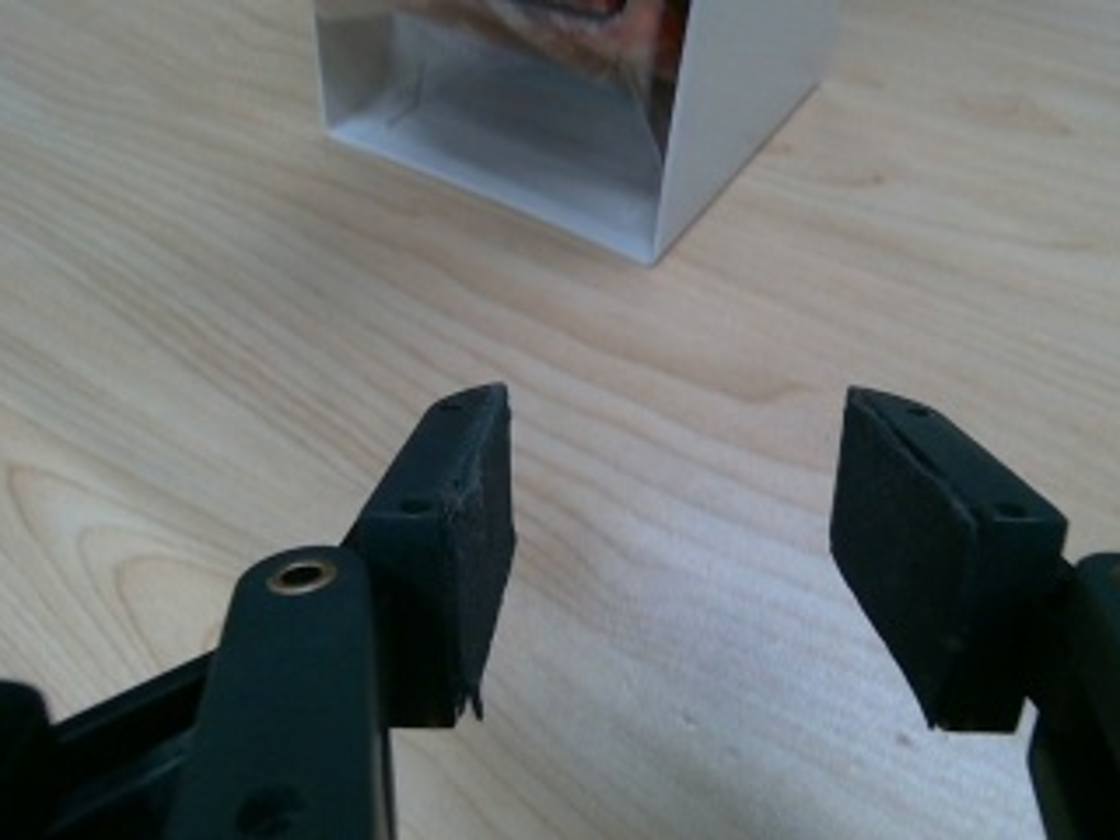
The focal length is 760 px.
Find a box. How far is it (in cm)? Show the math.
Pixel: (610, 145)
Edges: (330, 131), (771, 131)
Apparent size = 771 - 330 = 441 px
Physical size: about 15.5 cm
Depth = focal length * physical size / apparent size = 760 * 15.5 / 441 = 26.7 cm
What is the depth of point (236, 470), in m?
0.184
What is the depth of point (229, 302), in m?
0.220
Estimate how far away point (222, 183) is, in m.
0.256
